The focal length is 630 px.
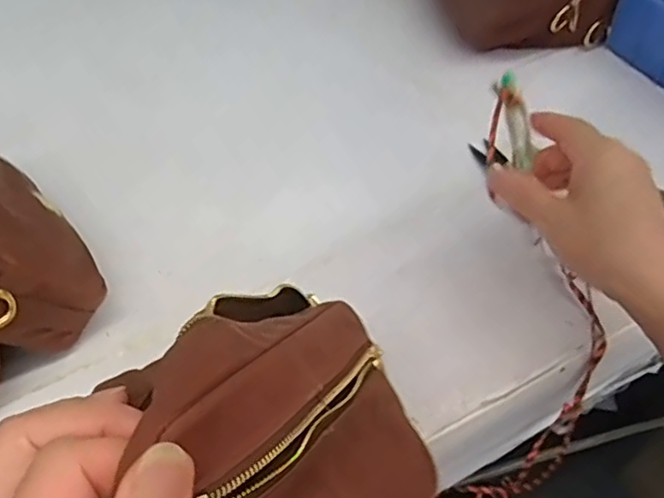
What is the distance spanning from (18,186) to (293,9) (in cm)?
38.0

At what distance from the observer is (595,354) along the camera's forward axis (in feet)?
1.364

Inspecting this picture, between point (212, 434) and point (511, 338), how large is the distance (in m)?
0.315

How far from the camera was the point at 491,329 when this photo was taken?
18.16 inches

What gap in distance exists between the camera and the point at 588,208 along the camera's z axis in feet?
1.216

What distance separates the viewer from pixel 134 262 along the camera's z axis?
1.548 feet

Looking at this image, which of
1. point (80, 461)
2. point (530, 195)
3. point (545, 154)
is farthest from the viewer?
point (545, 154)

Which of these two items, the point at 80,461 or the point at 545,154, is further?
the point at 545,154

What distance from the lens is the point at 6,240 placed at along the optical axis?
361mm

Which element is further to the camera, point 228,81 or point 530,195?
point 228,81

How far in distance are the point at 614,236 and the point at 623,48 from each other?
359mm

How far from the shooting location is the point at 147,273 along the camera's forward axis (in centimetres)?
46.5

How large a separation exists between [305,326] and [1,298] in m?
0.193

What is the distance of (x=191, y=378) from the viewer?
182mm

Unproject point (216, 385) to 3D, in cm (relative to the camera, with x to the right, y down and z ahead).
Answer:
(-3.5, 4.2, 18.5)

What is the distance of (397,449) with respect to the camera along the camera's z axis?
302 millimetres

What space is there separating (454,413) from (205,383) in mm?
239

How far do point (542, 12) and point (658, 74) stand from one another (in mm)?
119

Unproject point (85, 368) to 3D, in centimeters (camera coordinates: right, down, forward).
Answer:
(-16.6, 8.1, 40.5)

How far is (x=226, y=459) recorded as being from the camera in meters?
0.180

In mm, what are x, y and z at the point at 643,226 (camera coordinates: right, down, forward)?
(166, -9, 364)

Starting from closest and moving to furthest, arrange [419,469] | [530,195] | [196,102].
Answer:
[419,469] → [530,195] → [196,102]

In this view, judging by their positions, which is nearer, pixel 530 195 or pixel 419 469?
pixel 419 469
